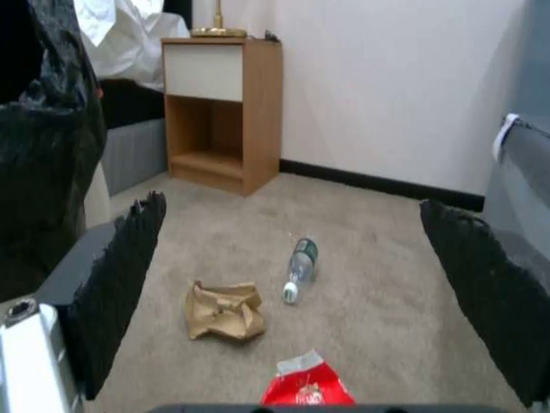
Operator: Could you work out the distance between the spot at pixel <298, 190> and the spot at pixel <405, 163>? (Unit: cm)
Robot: 43.2 centimetres
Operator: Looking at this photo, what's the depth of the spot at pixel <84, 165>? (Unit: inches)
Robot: 10.8 inches
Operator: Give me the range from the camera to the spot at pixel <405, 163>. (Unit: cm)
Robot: 122.5 centimetres
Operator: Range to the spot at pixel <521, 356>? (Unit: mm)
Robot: 80 millimetres
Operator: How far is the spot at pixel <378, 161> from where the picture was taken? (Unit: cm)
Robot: 127.1 centimetres
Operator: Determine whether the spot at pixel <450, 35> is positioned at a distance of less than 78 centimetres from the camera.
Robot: No
